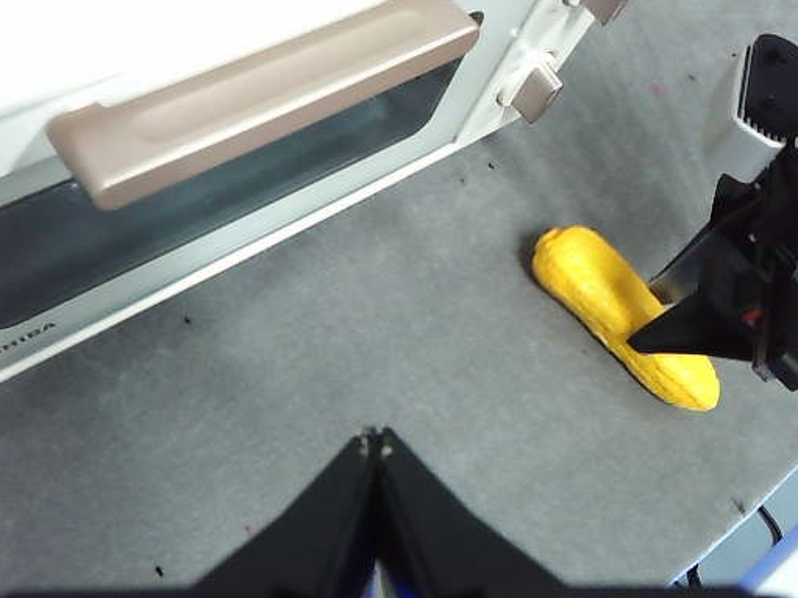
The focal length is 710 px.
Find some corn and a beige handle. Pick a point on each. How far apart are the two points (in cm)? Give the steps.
Corn: pixel (577, 264), depth ≈ 40.7 cm
Beige handle: pixel (136, 147), depth ≈ 18.8 cm
Difference across the image ≈ 18.0 cm
Depth difference = 40.7 - 18.8 = 21.9 cm
Total distance = sqrt(difference across the image^2 + depth difference^2) = sqrt(18.0^2 + 21.9^2) = 28.3 cm
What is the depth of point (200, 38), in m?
0.196
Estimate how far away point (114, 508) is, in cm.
33.0
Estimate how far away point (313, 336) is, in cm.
38.5
